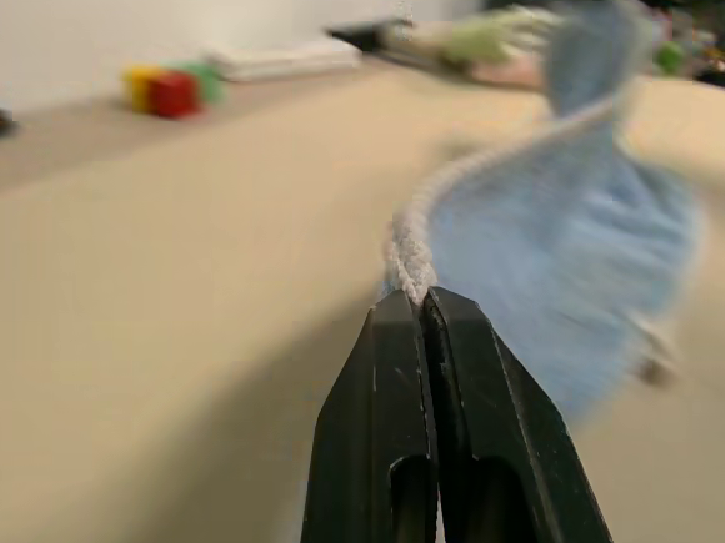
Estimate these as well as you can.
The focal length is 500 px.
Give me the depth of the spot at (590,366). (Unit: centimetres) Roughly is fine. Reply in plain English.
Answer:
The estimated depth of the spot at (590,366) from the camera is 21 cm.
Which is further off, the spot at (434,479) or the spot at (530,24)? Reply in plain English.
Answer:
Of the spot at (434,479) and the spot at (530,24), the more remote from the camera is the spot at (530,24).
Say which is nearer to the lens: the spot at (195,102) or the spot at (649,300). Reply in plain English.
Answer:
Measured from the camera, the closer of the spot at (195,102) and the spot at (649,300) is the spot at (649,300).
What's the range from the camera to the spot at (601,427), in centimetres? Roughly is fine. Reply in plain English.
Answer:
The photo places the spot at (601,427) at a depth of 20 cm.
